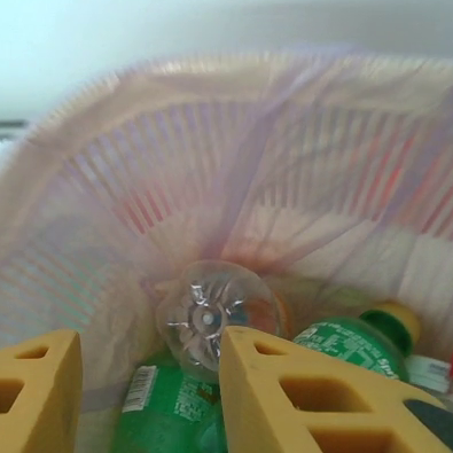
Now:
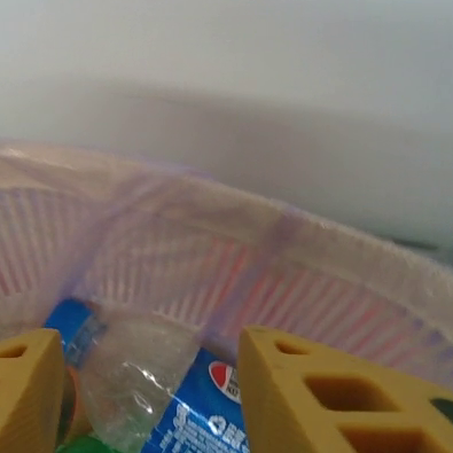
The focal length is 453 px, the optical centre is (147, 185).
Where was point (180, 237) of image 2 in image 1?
[343, 124]
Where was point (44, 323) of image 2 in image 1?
[207, 243]
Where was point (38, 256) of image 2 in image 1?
[198, 172]
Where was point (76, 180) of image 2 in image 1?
[231, 85]
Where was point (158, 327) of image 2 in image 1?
[321, 228]
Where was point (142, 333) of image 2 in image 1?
[305, 236]
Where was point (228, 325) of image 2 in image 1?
[401, 212]
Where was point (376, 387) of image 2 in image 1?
on the gripper
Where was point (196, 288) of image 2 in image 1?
[363, 177]
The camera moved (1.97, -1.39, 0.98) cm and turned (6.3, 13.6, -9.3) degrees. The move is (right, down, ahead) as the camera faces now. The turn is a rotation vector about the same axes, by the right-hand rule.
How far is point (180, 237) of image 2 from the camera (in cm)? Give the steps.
In image 1: (343, 124)
Lens distortion: small
Corrected for the turn = (343, 124) rotated by (-6.3, -13.6, 9.3) degrees = (228, 198)
Parallax in x = 228 - 180 = 48 px
Pixels from centre = 228 - 147 = 81 px
Depth = (focal length × move right - pixels from centre × move ahead) / parallax = (453 × 1.97 - 81 × 0.98) / 48 = (892.41 - 79.38) / 48 = 813.03 / 48 = 16.9 cm
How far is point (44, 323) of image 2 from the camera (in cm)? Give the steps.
In image 1: (207, 243)
Lens distortion: small
Corrected for the turn = (207, 243) rotated by (-6.3, -13.6, 9.3) degrees = (85, 295)
Parallax in x = 85 - 44 = 41 px
Pixels from centre = 85 - 147 = -62 px
Depth = (focal length × move right - pixels from centre × move ahead) / parallax = (453 × 1.97 - (-62) × 0.98) / 41 = (892.41 - (-60.76)) / 41 = 953.17 / 41 = 23.2 cm
